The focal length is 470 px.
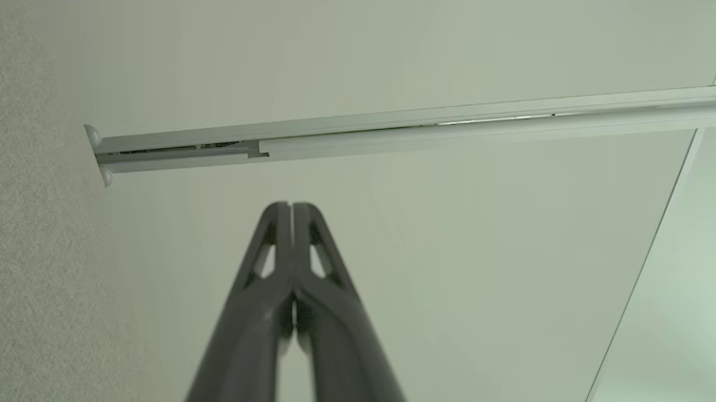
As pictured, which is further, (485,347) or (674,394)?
(674,394)

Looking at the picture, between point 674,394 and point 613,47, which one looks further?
point 674,394

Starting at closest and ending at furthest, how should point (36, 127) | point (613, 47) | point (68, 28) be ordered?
1. point (36, 127)
2. point (68, 28)
3. point (613, 47)

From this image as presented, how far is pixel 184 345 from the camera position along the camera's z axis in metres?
0.981

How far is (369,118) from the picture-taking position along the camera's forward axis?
2.556 feet

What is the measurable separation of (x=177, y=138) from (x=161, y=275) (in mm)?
297

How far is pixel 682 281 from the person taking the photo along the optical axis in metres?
1.113

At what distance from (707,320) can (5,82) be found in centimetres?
148.1

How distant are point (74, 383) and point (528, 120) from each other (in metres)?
0.777

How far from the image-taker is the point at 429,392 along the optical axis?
3.947 ft

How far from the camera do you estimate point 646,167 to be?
0.932 m

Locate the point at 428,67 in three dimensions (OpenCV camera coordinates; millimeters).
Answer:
(113, -216, 752)

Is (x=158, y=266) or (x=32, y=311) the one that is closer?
(x=32, y=311)

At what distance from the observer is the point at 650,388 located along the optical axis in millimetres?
1342

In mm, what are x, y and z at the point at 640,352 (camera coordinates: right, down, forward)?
(704, 377, 1238)

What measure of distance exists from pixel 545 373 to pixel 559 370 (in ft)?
0.116

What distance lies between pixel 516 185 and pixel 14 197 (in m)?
0.817

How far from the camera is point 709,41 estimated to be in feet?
2.702

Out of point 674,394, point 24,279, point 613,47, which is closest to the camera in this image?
point 24,279

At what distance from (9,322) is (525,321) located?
106.7 cm

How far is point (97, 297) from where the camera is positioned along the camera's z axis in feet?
1.146

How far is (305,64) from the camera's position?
27.91 inches

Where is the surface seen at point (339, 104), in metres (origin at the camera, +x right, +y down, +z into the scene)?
(-0.029, -0.160, 0.758)
